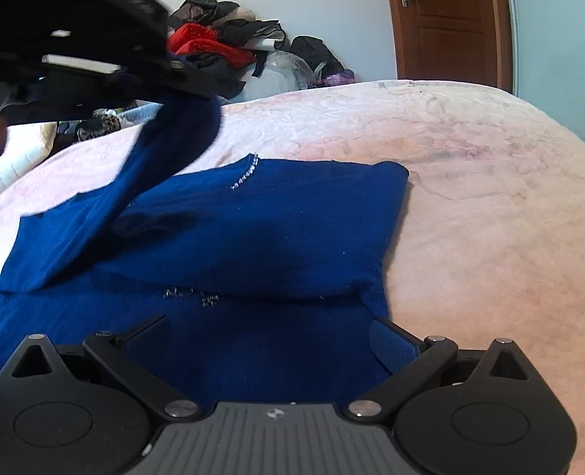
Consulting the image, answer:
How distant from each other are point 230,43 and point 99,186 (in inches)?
65.06

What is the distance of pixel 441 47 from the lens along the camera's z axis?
1823mm

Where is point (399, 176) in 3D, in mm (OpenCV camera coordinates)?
(92, -53, 257)

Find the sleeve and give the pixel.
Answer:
[143, 181]

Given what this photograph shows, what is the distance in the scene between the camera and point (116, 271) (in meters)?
0.225

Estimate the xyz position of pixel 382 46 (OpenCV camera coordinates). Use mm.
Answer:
(684, -1417, 1946)

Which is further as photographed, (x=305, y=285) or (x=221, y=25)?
(x=221, y=25)

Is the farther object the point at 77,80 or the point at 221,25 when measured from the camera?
the point at 221,25

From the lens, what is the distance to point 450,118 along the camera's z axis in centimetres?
40.0

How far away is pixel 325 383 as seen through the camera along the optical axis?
0.453 ft

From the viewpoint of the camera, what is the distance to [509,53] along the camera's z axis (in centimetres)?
89.9

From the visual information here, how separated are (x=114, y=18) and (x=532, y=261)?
10.49 inches

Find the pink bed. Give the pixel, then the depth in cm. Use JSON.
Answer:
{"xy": [488, 181], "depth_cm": 25.4}

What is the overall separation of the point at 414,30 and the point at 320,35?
700 millimetres

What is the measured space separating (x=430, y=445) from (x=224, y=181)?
0.319 meters

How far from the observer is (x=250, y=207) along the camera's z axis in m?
0.271

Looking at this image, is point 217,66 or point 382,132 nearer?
point 382,132

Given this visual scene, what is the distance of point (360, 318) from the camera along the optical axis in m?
0.165

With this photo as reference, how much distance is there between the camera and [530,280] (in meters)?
0.159

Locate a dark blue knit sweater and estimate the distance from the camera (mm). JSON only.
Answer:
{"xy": [278, 223], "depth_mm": 239}
